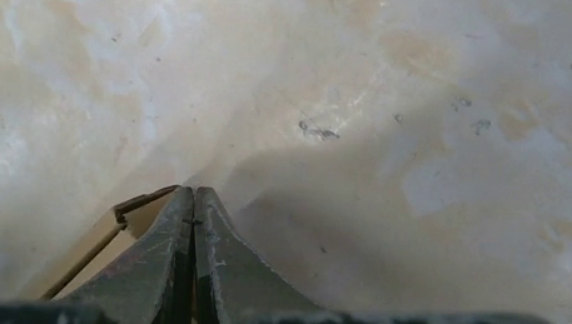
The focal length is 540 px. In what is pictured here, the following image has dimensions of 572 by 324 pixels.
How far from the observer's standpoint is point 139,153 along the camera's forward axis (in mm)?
176

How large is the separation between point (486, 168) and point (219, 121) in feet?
0.242

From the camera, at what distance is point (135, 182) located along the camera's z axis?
178mm

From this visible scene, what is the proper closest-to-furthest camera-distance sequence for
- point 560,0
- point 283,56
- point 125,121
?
1. point 560,0
2. point 283,56
3. point 125,121

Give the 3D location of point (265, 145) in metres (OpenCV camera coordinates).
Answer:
(-0.006, -0.005, 0.160)

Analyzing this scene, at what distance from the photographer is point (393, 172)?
149 mm

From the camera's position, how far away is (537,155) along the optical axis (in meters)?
0.137

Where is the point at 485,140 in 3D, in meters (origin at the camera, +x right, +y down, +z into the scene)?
(0.048, -0.006, 0.140)

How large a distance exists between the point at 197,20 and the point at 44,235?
4.08 inches

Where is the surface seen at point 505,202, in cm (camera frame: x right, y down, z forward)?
(5.3, 0.9, 14.2)

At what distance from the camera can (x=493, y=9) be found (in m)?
0.134

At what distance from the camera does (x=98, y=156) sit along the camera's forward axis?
182 mm

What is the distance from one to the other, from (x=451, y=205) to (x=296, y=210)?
1.65 inches

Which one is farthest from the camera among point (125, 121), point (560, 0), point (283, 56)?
point (125, 121)

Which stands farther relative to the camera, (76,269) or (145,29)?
(76,269)

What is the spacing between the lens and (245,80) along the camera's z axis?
0.158m

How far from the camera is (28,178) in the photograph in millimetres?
195

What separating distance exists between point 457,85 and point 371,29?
0.026 m

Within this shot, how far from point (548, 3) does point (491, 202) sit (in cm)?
4.9

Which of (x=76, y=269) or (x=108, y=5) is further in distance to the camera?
(x=76, y=269)

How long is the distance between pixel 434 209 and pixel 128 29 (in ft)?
0.350

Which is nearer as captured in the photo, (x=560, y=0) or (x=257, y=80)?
(x=560, y=0)

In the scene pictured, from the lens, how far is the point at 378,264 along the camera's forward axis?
0.155 meters
